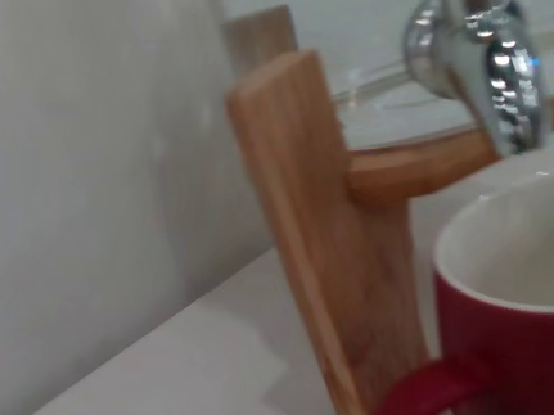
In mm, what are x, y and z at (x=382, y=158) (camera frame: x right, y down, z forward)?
(34, -16, 255)

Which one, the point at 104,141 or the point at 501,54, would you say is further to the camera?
the point at 104,141

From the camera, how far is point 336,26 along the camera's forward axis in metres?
0.27

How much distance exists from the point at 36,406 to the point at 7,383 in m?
0.02

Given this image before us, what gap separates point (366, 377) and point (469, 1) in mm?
128

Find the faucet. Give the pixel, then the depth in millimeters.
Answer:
(486, 49), 207 millimeters

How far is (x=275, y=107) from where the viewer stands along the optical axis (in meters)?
0.23

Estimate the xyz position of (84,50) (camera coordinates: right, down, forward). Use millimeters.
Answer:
(-98, -80, 393)

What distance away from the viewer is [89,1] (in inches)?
15.41

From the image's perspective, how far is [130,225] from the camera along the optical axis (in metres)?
0.42

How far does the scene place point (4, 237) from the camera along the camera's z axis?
37.7cm

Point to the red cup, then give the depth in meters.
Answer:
(545, 351), 0.180 meters

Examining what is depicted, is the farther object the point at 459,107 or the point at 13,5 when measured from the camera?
the point at 13,5

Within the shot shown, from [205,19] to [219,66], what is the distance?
0.03 m

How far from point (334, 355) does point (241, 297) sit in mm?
164

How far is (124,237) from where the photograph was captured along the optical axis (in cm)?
42.2

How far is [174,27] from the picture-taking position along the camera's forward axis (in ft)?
1.40

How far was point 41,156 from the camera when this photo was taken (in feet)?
1.26

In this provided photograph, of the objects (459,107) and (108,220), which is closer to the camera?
(459,107)
